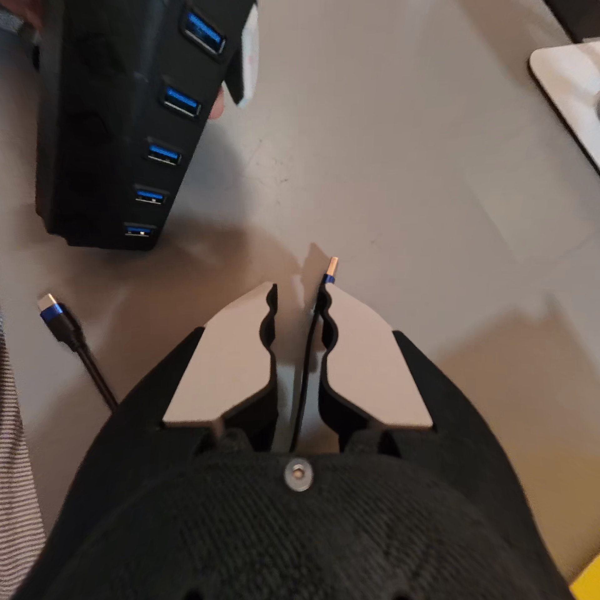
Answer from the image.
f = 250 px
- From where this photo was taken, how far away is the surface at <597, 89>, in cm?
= 27.6
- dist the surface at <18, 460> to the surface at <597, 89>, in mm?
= 635
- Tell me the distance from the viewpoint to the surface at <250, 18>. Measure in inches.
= 3.9
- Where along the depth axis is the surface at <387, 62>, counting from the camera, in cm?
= 23.0
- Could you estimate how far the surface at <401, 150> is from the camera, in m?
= 0.208
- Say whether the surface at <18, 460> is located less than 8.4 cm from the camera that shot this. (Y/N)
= N
